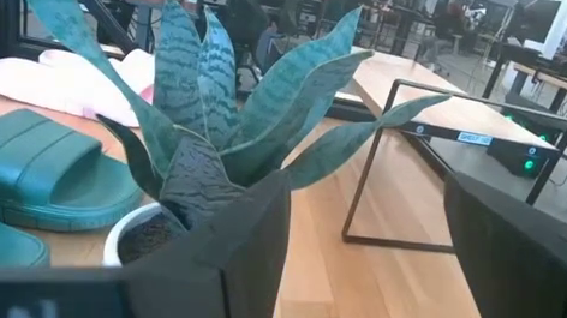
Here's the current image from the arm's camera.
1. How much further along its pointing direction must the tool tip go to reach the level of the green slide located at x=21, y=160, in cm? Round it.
~19 cm
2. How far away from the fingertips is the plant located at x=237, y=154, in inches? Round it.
~4 in
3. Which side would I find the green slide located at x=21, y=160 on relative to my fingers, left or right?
Left
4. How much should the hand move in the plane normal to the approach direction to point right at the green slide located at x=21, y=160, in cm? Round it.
25 cm left, 8 cm down
